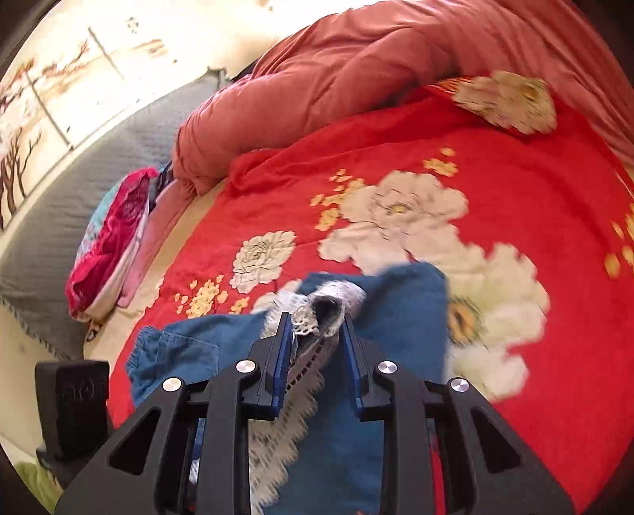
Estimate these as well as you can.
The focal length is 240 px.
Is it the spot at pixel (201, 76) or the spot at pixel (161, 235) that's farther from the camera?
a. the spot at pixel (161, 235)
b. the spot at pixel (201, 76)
b
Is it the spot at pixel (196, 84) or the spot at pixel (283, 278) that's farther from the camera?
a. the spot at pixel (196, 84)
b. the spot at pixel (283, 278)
a
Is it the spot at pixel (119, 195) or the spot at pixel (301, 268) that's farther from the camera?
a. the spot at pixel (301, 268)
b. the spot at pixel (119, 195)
b
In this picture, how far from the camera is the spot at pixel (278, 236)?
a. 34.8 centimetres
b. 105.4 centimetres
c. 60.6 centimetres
a
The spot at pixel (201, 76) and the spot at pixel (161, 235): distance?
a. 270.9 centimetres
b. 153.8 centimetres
b
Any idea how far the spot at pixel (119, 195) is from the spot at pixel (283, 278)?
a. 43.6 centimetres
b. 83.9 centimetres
b
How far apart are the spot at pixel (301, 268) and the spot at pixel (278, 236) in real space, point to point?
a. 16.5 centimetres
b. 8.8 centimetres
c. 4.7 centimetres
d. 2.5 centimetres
b
